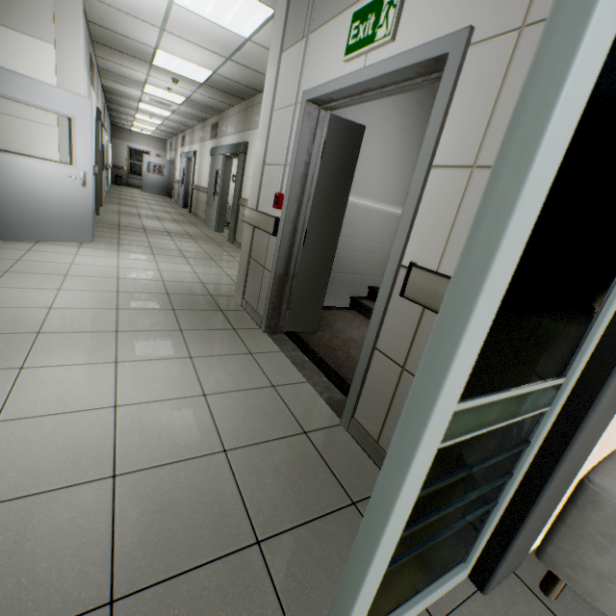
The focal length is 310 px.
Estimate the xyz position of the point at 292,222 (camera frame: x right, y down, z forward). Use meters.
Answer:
(-0.15, -0.79, 2.85)

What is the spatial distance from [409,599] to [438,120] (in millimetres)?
1972

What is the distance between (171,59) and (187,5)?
2310 millimetres

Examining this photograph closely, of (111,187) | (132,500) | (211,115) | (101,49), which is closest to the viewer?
(132,500)

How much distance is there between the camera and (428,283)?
1.46m

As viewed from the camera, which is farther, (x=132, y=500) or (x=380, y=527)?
(x=132, y=500)

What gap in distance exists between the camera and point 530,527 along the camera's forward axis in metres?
1.17

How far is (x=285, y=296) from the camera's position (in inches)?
121

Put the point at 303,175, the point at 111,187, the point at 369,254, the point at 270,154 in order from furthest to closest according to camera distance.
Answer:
the point at 111,187
the point at 369,254
the point at 270,154
the point at 303,175

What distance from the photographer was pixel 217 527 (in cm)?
127

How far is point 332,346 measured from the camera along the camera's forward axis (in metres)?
3.19

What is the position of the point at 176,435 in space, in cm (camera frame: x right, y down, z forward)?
(-71, 69, 167)

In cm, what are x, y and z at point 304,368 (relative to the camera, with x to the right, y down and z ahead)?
(-3, 52, 266)

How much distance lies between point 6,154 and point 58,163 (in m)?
0.53

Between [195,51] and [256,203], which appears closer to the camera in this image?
[256,203]

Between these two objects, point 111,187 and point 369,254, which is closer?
point 369,254

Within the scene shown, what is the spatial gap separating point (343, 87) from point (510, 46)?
44.8 inches

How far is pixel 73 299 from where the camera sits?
296cm

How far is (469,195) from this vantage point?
135cm

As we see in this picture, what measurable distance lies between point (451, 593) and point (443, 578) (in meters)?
0.11

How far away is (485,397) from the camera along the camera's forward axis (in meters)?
0.75

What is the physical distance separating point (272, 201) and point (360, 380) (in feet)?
6.67

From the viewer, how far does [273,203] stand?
2.95 meters
